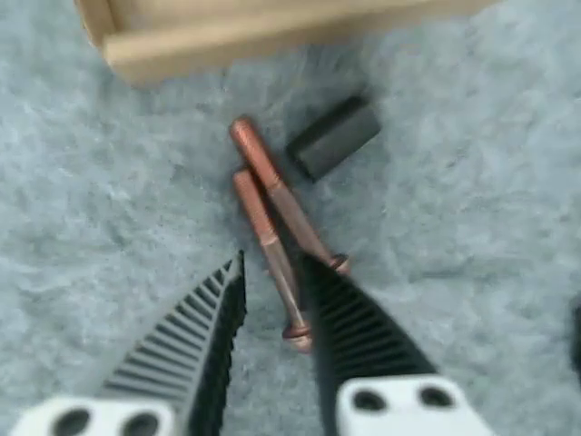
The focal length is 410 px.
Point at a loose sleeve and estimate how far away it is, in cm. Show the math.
Position in the image: (334, 138)
Edges: (296, 166), (371, 106)
Apparent size = √((371 - 296)² + (166 - 106)²) = 96 px
Actual size ≈ 3.3 cm
Depth = focal length · actual size / apparent size = 410 · 3.3 / 96 = 14.1 cm
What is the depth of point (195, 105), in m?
0.14
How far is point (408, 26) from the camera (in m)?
0.14
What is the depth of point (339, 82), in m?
0.14
